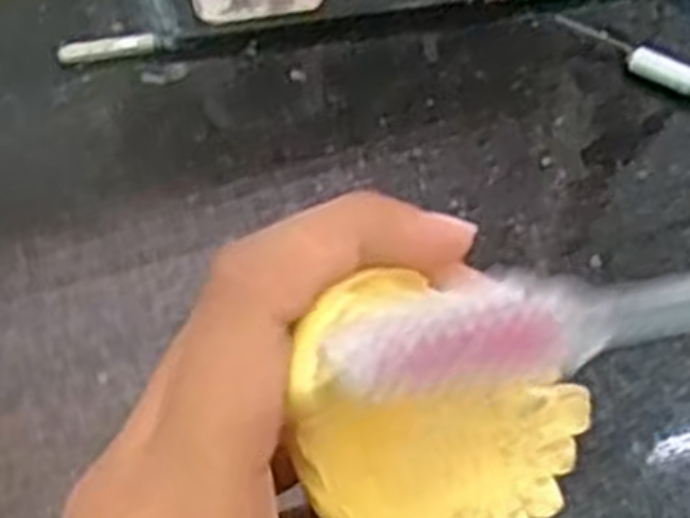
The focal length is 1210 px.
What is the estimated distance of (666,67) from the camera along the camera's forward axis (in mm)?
364

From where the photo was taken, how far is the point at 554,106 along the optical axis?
0.36 metres

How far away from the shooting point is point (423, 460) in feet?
0.70

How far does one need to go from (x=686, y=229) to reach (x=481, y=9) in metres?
0.10

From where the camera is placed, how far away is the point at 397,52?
37.4cm

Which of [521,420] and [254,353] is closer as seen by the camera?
[254,353]

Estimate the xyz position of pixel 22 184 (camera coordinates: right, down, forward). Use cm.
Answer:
(-9.2, -2.1, 34.4)

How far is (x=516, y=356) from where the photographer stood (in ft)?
0.58

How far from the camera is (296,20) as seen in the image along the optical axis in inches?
14.98

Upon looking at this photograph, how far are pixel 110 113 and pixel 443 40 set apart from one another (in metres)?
0.10

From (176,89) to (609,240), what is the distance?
0.13 meters

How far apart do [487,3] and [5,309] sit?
0.575 feet

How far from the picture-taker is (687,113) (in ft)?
1.19

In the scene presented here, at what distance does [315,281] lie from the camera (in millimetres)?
186

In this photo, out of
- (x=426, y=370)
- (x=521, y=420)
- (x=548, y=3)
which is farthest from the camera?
(x=548, y=3)

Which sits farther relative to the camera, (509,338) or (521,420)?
(521,420)

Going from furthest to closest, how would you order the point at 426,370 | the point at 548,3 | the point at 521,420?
the point at 548,3 → the point at 521,420 → the point at 426,370

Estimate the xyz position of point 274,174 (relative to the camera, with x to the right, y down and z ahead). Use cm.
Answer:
(-2.0, -2.4, 34.6)

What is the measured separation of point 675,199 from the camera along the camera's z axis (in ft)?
1.13

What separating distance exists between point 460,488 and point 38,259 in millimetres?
160

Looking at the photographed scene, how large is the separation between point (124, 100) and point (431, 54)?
9.4 cm

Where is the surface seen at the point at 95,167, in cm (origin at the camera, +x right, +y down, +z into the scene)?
(-7.2, -2.6, 34.8)
